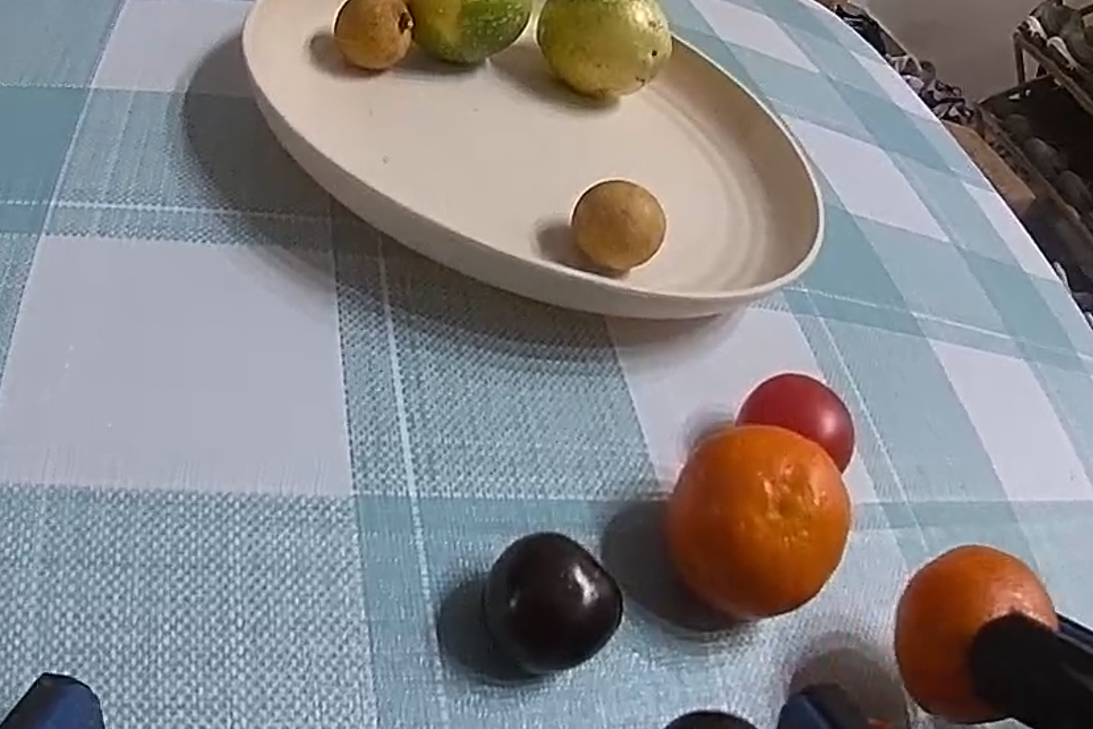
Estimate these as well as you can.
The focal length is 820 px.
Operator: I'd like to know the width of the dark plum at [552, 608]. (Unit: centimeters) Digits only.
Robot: 2.5
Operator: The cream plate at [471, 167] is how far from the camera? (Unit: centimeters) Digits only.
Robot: 23.8
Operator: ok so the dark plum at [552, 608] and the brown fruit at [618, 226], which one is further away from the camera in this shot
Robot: brown fruit
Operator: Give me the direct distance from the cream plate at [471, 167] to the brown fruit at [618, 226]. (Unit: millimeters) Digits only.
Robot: 55
